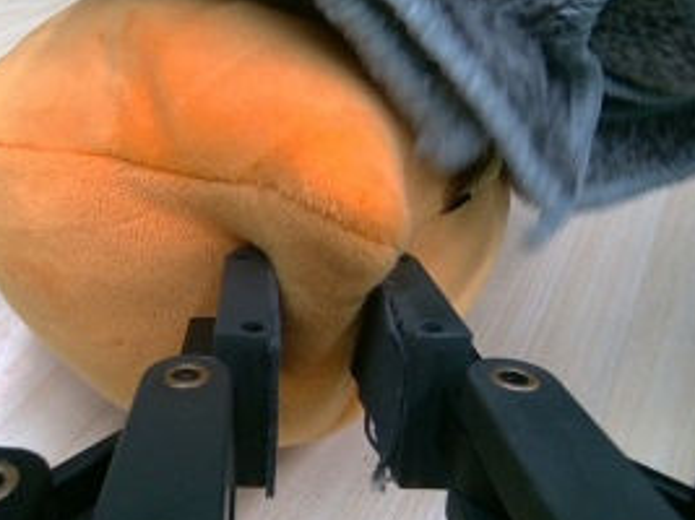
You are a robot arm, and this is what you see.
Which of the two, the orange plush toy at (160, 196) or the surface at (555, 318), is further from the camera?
The surface at (555, 318) is further away.
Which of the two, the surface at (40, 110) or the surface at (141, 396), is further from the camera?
The surface at (40, 110) is further away.
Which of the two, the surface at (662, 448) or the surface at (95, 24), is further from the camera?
The surface at (662, 448) is further away.
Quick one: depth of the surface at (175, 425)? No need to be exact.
That's 2 inches.
